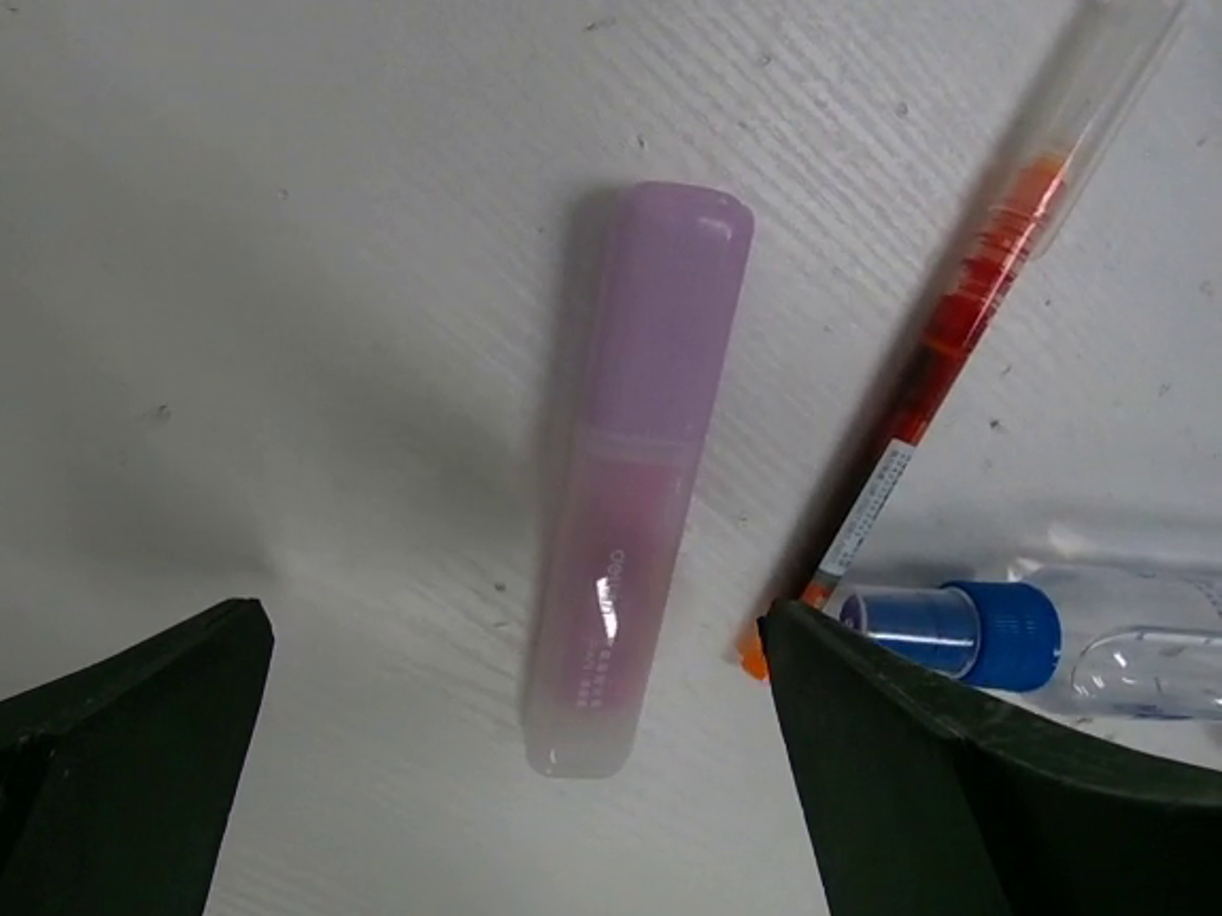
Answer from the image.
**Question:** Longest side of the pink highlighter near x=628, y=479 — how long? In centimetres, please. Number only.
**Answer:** 12.1

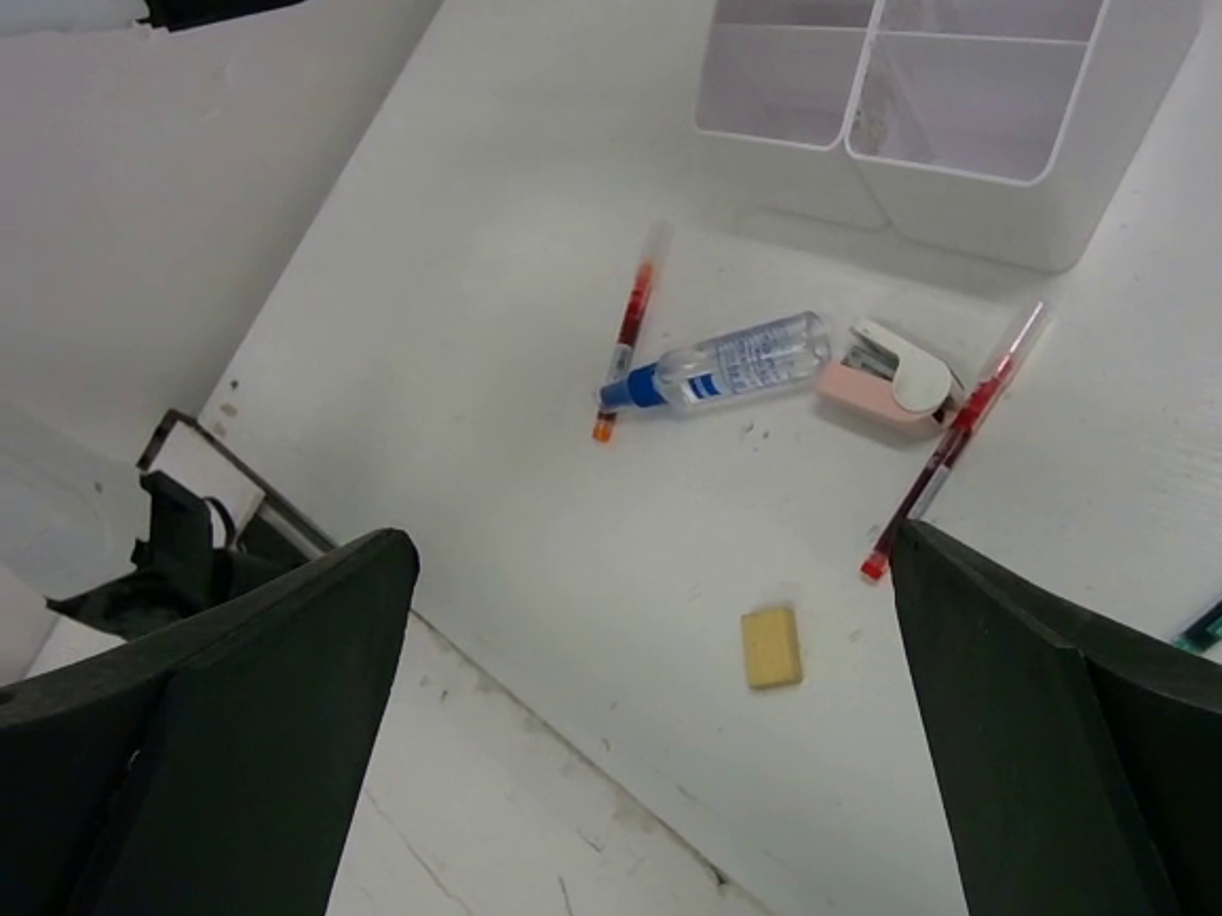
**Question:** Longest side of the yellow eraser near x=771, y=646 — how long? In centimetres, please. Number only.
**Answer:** 3.5

